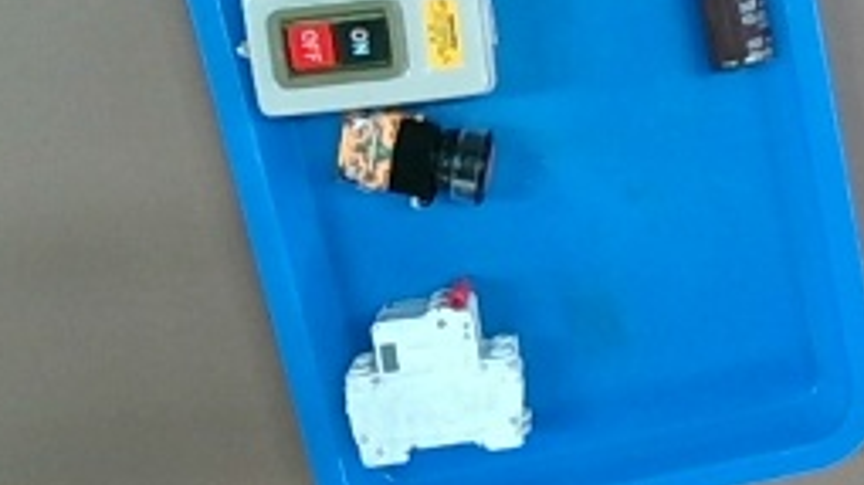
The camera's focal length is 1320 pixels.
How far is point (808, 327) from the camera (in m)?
0.623
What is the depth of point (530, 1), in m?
0.592
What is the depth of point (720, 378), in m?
0.628
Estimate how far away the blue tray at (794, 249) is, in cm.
57.9
